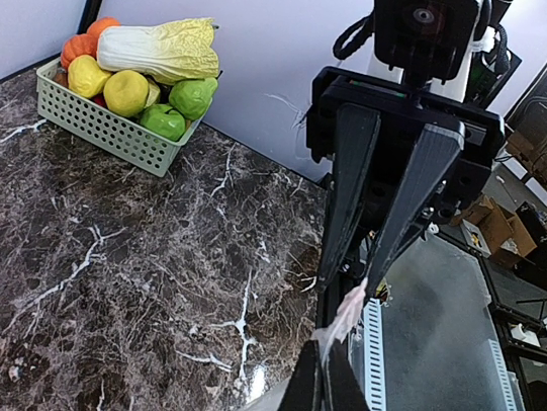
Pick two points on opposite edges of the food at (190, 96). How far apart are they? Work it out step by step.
Physical span ≈ 6.1 cm
Edges: (183, 115), (197, 80)
Span in pixels = √((197 − 183)² + (115 − 80)²) = 38 px
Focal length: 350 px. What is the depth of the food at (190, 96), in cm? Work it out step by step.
Distance = focal length × physical span ÷ span in pixels = 350 × 6.1 ÷ 38 = 56.2 cm
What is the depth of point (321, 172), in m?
0.858
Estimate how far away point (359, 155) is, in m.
0.150
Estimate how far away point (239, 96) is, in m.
0.778
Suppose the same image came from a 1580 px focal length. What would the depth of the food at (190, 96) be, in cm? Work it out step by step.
Distance = focal length × physical span ÷ span in pixels = 1580 × 6.1 ÷ 38 = 253.6 cm
